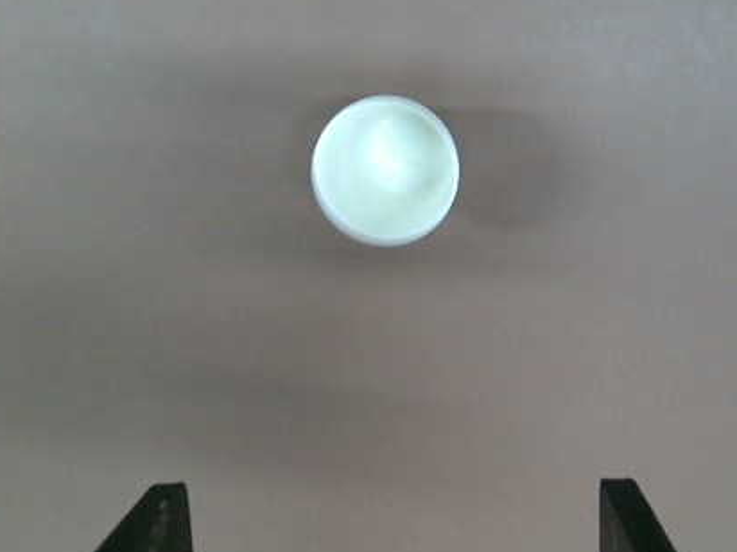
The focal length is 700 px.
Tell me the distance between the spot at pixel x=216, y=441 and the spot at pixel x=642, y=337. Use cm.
31.1 centimetres.
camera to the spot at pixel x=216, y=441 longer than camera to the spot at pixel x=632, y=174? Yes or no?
Yes.
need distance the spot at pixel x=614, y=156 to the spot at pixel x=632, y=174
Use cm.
1.6 centimetres.
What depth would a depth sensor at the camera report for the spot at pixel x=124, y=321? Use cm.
51.6 centimetres.
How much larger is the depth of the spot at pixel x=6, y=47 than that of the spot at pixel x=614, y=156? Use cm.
7.2 centimetres.
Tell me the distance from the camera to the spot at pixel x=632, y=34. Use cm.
38.4 centimetres.
